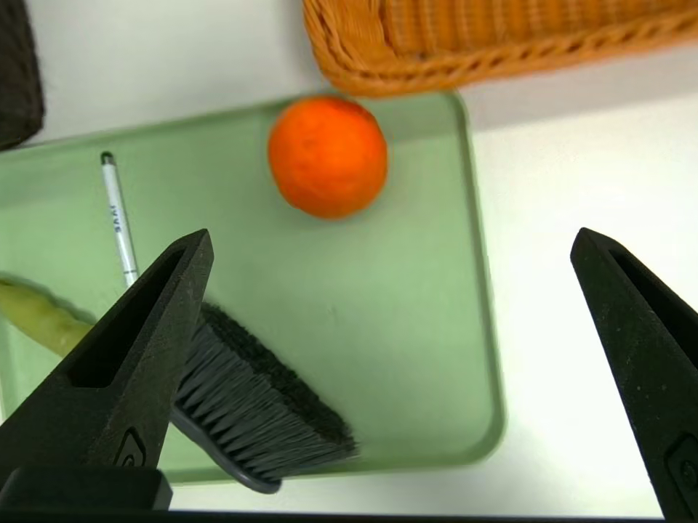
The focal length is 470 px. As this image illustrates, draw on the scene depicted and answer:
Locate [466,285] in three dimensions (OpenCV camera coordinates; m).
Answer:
(0.082, 0.016, 0.327)

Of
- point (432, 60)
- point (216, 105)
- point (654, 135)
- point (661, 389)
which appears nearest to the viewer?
point (661, 389)

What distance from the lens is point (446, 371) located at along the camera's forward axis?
13.00 inches

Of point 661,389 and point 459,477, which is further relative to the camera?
point 459,477

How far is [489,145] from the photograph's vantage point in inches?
12.82

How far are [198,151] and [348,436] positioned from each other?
0.236 m

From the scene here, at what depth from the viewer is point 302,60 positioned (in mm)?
344

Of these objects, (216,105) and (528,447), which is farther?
(216,105)

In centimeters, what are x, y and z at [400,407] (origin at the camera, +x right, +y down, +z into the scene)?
(3.7, 10.5, 33.6)

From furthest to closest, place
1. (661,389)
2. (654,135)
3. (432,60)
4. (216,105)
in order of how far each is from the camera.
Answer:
(216,105) → (654,135) → (432,60) → (661,389)

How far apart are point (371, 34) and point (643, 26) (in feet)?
0.497

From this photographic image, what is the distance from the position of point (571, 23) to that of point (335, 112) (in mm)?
177

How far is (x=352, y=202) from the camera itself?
0.281m

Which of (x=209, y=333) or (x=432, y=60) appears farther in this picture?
(x=209, y=333)

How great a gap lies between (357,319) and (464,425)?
0.105 meters

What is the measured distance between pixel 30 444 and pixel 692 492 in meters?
0.098

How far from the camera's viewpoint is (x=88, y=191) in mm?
368

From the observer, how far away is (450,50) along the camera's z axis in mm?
322

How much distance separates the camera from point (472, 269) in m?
0.326

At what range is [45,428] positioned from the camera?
0.064 metres

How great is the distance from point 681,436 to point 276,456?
267 millimetres

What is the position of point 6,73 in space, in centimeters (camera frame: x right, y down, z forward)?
(-22.6, -12.4, 30.9)

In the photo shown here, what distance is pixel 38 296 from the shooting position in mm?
354
